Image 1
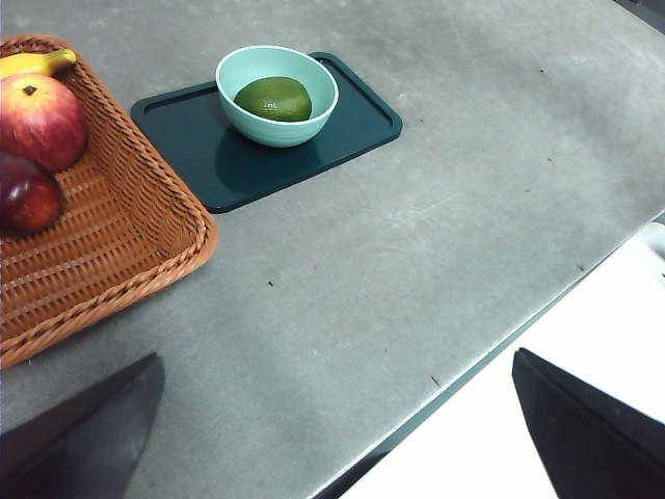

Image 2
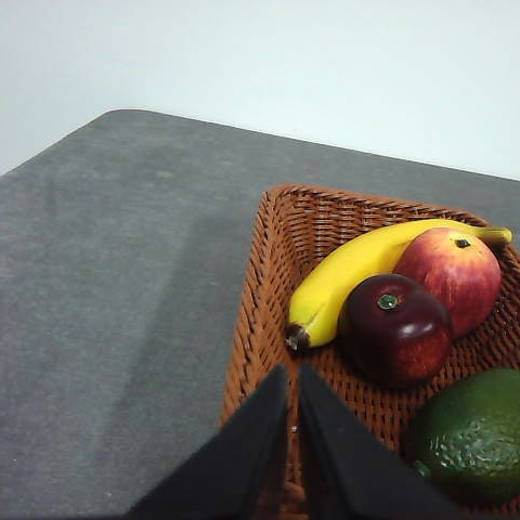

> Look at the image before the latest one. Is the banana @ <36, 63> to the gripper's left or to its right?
left
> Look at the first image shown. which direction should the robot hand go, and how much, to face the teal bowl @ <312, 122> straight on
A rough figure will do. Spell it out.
left by twenty-eight millimetres; up by twenty-seven millimetres
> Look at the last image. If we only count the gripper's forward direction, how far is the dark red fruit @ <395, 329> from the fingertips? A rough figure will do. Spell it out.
one hundred twenty-eight millimetres
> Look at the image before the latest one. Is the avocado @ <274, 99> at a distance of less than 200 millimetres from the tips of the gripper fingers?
no
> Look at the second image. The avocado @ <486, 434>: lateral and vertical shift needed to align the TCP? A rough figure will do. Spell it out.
right by eighty-five millimetres; down by seventy-nine millimetres
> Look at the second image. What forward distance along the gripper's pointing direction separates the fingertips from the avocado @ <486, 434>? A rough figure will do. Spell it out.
seventy-four millimetres
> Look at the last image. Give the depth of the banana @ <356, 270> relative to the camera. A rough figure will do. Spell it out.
three hundred twenty-nine millimetres
